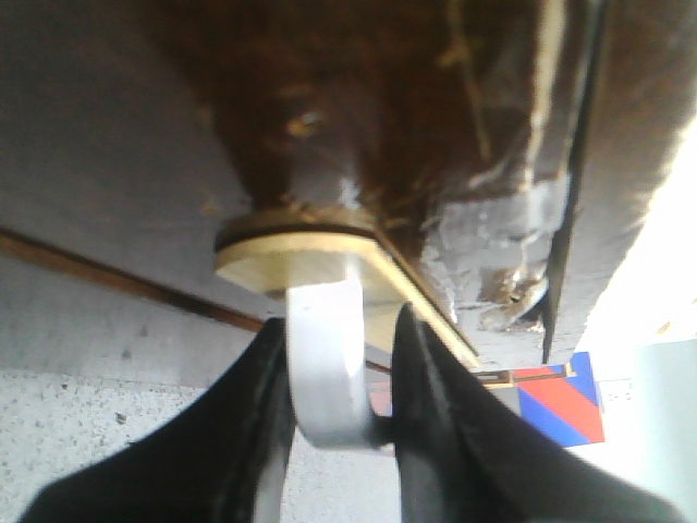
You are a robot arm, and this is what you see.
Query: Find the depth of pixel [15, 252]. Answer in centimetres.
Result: 8.7 centimetres.
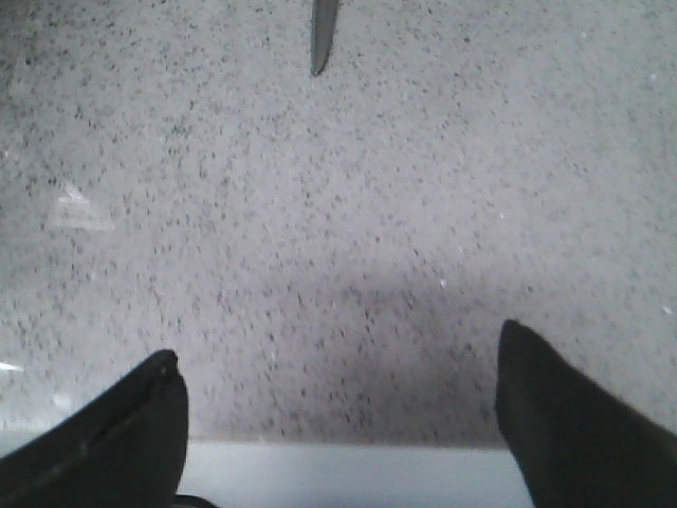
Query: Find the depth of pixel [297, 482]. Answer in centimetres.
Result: 22.9 centimetres.
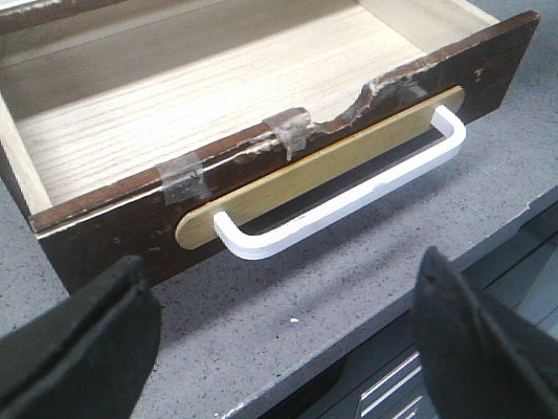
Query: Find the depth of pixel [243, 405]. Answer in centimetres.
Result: 35.5 centimetres.
